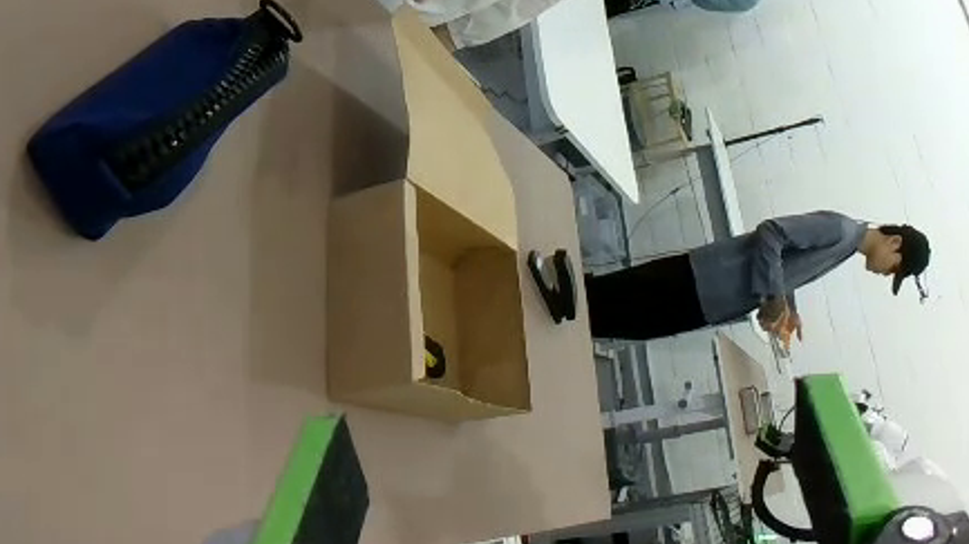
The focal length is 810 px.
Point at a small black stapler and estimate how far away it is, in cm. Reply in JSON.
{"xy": [551, 287], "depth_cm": 118.2}
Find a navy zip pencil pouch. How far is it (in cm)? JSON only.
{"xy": [148, 128], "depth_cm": 40.7}
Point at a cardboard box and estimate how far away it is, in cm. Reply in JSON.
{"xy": [372, 296], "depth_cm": 65.9}
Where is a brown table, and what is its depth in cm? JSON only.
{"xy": [27, 372], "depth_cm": 37.5}
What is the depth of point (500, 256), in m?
0.89
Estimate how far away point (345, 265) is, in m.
0.68
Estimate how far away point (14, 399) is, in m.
0.36
